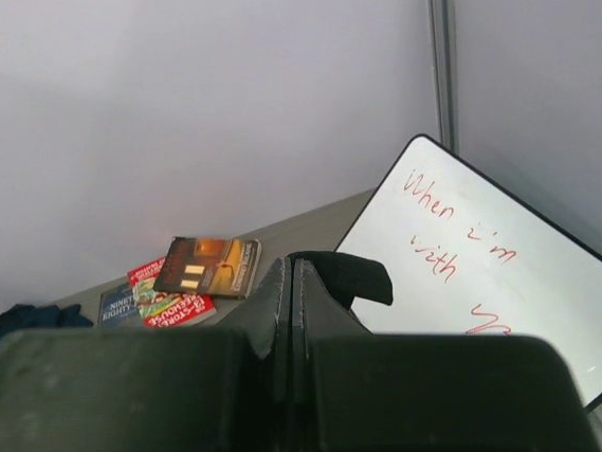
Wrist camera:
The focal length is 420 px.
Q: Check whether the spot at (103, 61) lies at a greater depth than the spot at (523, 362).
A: yes
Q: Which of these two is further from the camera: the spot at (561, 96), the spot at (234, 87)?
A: The spot at (234, 87).
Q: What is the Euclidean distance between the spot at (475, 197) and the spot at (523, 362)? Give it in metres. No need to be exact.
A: Around 0.57 meters, point to point.
